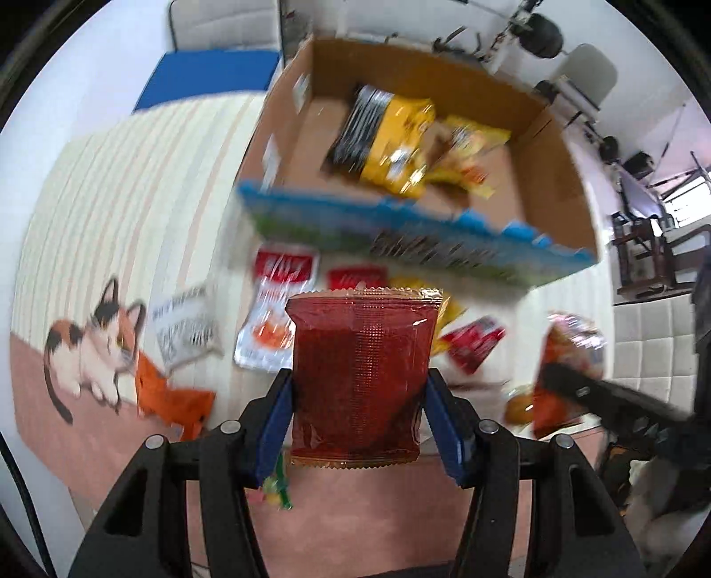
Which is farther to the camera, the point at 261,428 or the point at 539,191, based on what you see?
the point at 539,191

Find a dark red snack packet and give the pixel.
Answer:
(360, 374)

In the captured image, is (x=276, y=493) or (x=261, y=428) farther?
(x=276, y=493)

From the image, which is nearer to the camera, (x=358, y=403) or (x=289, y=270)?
(x=358, y=403)

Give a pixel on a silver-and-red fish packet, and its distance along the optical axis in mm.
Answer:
[276,320], 261 mm

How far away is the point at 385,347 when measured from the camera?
10.5cm

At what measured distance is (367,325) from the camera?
0.105m

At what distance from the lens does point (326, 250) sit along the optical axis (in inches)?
10.75

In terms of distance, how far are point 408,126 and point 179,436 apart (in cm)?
45.7

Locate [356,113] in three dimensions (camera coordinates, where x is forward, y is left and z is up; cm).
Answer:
(25.7, 0.0, 21.5)

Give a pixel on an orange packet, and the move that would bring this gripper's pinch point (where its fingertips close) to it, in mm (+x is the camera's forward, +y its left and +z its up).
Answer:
(173, 400), offset (103, 198, -72)

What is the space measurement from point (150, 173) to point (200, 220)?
5.53 inches

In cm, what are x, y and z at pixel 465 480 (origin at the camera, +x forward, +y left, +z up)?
(6.1, -3.1, -5.0)

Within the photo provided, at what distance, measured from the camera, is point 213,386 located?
24.7cm

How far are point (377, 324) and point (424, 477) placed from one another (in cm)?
27.5

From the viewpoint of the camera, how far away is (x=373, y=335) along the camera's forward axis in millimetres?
105

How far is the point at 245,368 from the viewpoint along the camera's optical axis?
252mm

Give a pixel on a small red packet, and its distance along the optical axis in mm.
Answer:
[471, 347], 270 mm

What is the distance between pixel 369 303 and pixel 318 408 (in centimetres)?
4.7

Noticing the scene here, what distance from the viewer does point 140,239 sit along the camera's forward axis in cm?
25.9

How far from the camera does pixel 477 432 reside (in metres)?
0.071

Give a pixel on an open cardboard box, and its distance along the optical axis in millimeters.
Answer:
[551, 196], 259 millimeters

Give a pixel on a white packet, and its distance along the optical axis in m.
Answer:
(187, 329), 0.250 m
